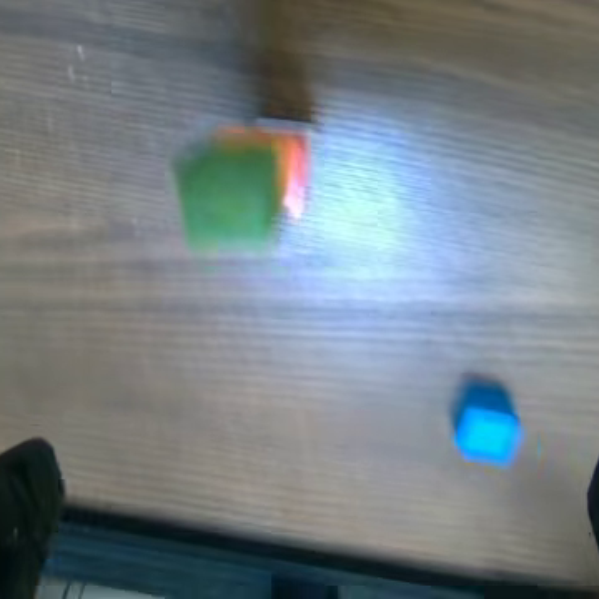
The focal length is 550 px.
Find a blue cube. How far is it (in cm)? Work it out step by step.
Location: (488, 435)
Edge pixels: (454, 414), (520, 427)
Span in pixels = √((520 - 454)² + (427 - 414)²) = 67 px
True span ≈ 3.1 cm
Depth = focal length × true span / span in pixels = 550 × 3.1 / 67 = 25.4 cm
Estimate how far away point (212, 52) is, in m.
0.211
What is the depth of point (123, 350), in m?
0.278
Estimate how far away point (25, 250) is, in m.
0.257
